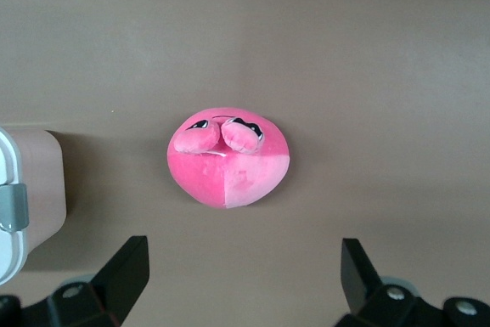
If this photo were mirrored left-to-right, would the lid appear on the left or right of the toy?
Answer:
right
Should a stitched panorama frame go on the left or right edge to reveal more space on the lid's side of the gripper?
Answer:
left
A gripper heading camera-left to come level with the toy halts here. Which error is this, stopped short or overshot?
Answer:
stopped short
